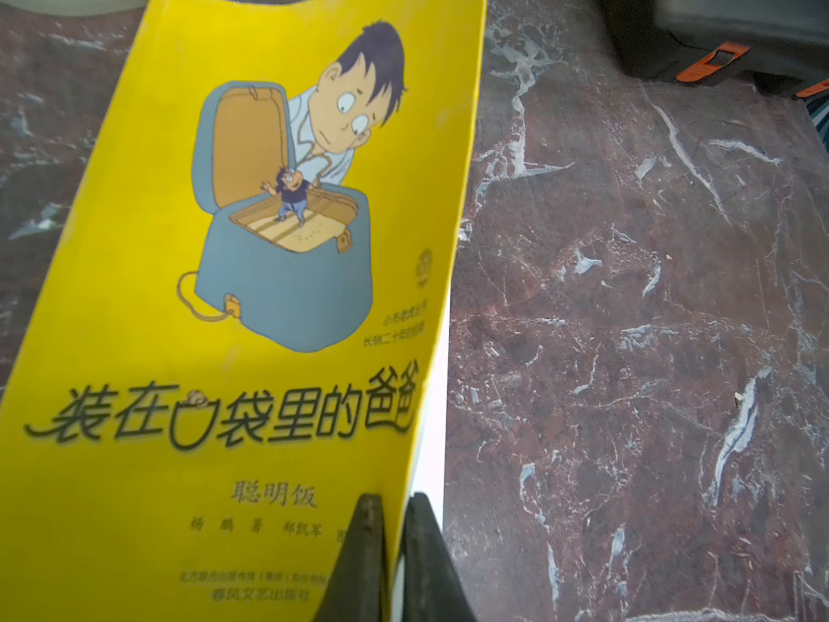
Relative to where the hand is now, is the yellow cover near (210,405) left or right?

From what I can see, left.

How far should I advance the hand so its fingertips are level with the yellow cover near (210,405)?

Looks like 2.4 centimeters.

